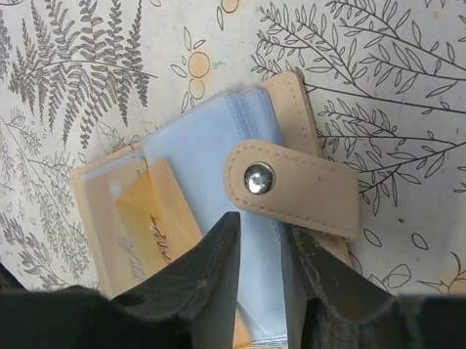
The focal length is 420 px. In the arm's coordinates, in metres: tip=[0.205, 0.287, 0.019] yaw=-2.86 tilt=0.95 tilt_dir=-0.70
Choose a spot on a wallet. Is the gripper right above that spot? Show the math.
Wallet: pixel (275, 130)
Going straight down, the gripper lands at: (274, 219)
Gap right in the image ≈ -0.001 m
Gap up in the image ≈ 0.033 m
Image right, in the arm's axes = (cos(yaw), sin(yaw)) = (cos(-2.86), sin(-2.86)) = (-0.961, -0.278)
Image up, in the arm's axes = (-sin(yaw), cos(yaw)) = (0.278, -0.961)
Move = gap right * image right + gap up * image up = -0.001 * (-0.961, -0.278) + 0.033 * (0.278, -0.961) = (0.010, -0.031) m
Goal = tip + move = (0.205, 0.287) + (0.010, -0.031) = (0.215, 0.256) m
Distance to move = sqrt(0.010^2 + (-0.031)^2) = 0.033 m
Lined up (within 0.02 m)? 0.033 >= 0.02, so no
